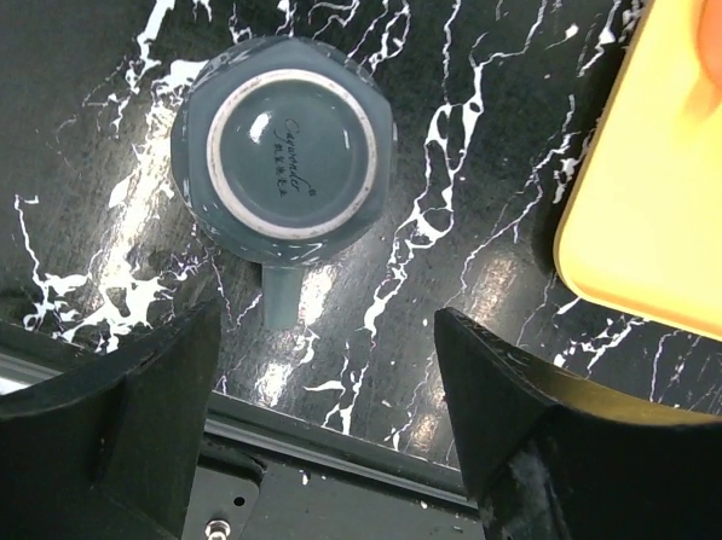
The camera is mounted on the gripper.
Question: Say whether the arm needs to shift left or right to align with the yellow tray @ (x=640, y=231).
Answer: right

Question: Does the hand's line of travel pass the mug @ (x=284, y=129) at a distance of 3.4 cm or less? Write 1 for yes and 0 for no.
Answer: 0

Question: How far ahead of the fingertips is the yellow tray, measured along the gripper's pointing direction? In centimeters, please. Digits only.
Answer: 10.9

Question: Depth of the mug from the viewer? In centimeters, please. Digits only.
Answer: 12.8

